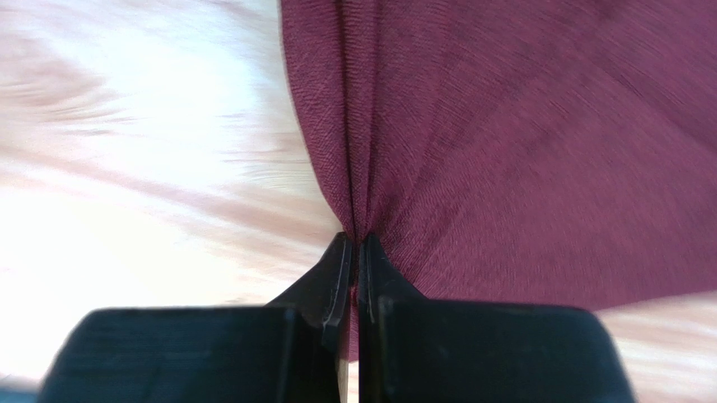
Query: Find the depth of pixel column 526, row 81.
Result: Seen from the camera, pixel column 526, row 81 lies at a depth of 13.1 cm.
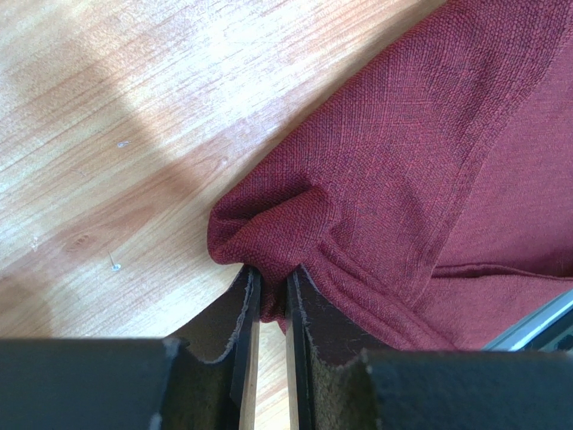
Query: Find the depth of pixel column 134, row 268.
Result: Seen from the camera, pixel column 134, row 268 lies at a depth of 13.6 cm.
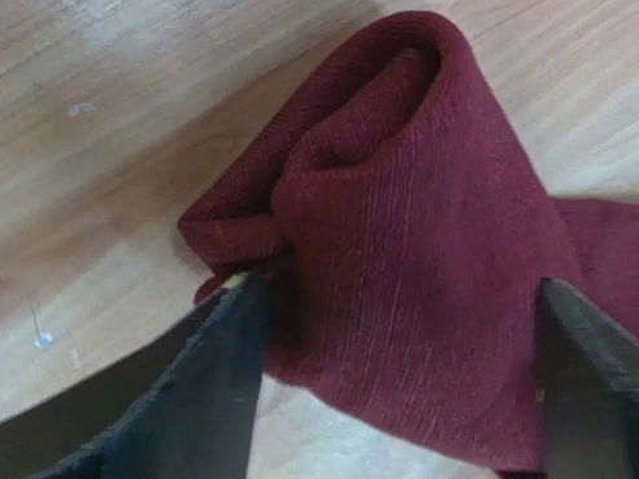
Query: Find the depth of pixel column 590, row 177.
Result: Seen from the camera, pixel column 590, row 177 lies at a depth of 22.9 cm.
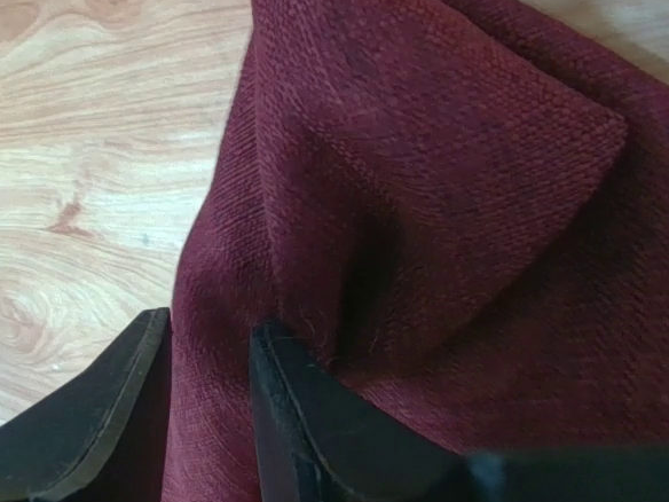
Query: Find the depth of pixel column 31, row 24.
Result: Seen from the camera, pixel column 31, row 24 lies at a depth of 19.7 cm.
